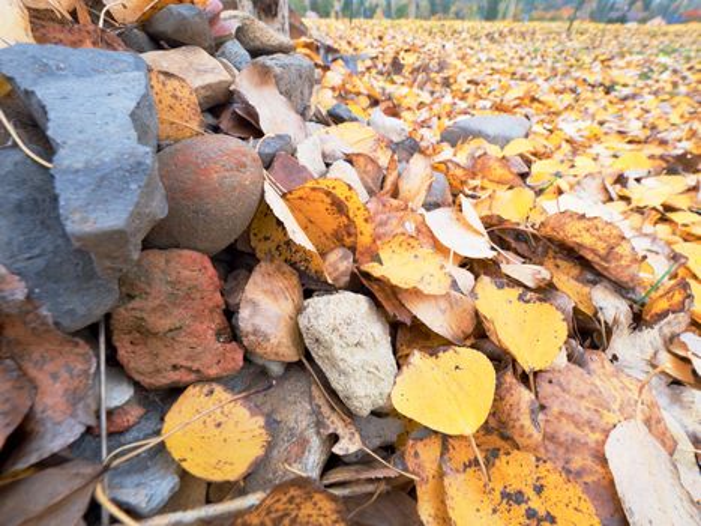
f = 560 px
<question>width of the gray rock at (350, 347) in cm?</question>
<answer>4.0</answer>
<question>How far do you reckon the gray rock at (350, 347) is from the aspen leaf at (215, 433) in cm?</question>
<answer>7.9</answer>
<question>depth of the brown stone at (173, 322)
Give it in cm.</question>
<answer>27.6</answer>
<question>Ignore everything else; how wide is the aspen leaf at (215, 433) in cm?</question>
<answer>4.7</answer>
